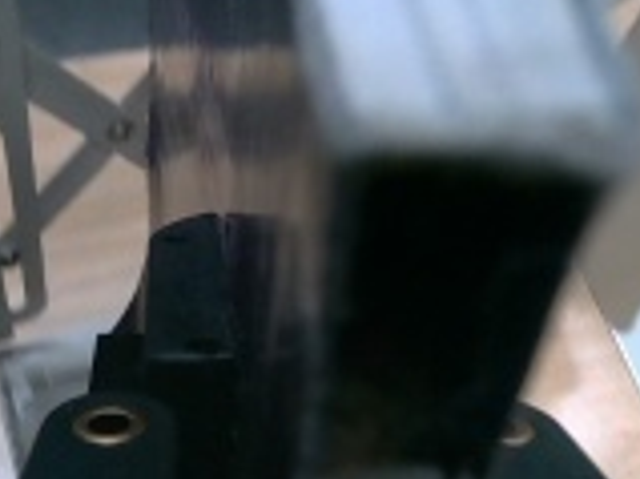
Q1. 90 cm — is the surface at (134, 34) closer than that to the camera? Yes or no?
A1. no

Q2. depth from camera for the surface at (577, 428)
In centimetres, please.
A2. 34.9 cm

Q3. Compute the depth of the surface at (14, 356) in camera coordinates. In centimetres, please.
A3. 31.4 cm

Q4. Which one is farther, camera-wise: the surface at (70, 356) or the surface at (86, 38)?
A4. the surface at (86, 38)

